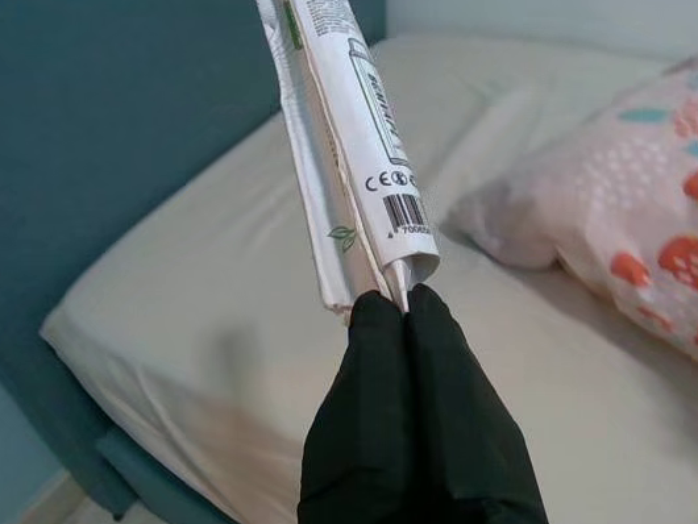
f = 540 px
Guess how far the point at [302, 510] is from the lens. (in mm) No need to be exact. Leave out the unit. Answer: 72
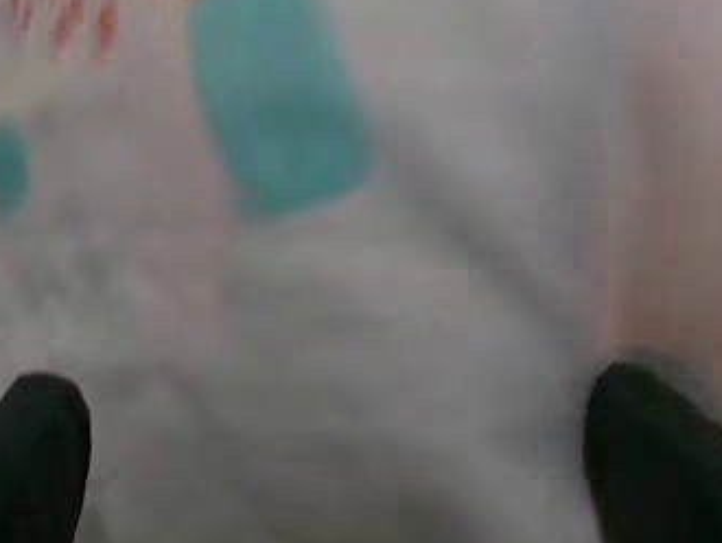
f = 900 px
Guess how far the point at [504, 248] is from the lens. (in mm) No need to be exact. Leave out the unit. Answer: 106
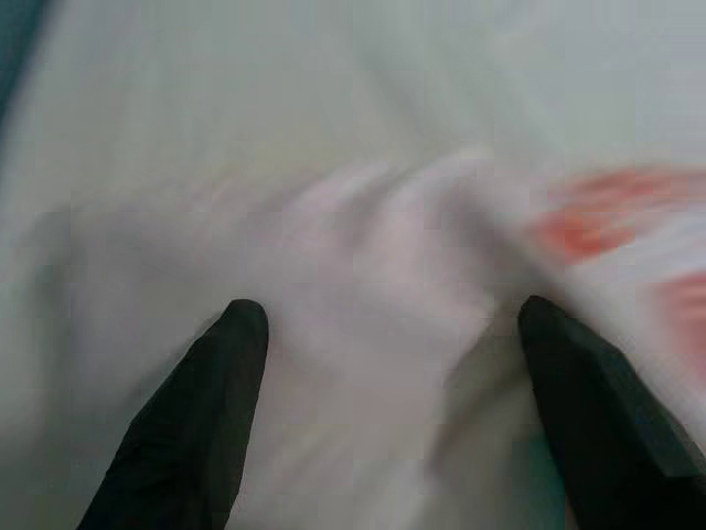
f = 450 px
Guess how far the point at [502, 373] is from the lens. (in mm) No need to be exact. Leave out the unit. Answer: 99
